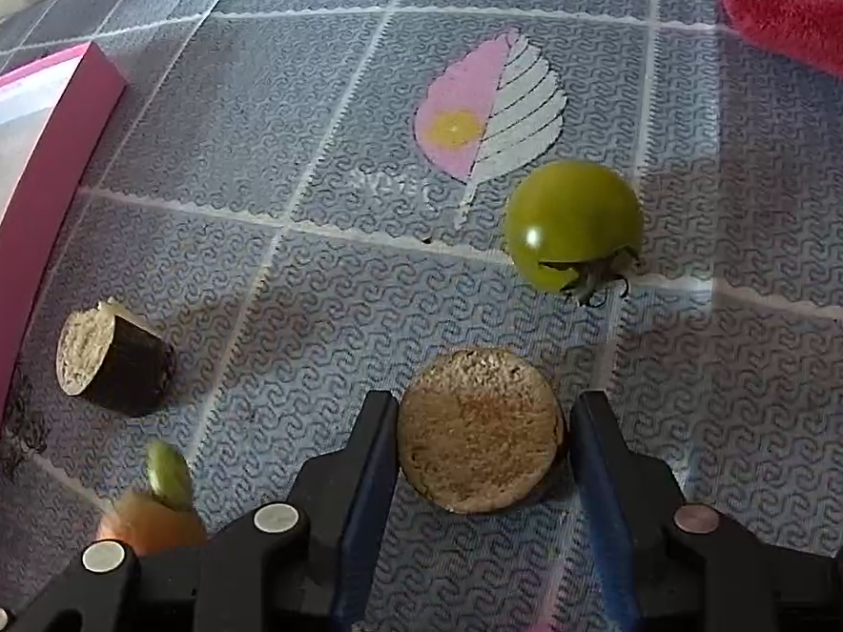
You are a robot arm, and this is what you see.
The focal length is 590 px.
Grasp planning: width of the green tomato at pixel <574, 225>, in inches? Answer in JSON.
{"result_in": 1.3}

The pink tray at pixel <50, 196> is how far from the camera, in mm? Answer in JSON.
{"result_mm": 192}

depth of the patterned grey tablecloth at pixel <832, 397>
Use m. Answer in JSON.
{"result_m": 0.123}

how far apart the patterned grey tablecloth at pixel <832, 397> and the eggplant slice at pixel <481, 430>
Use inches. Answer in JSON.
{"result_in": 3.5}

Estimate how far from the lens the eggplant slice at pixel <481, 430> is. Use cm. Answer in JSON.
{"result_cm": 10.8}

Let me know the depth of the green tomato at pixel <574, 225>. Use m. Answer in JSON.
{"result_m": 0.128}

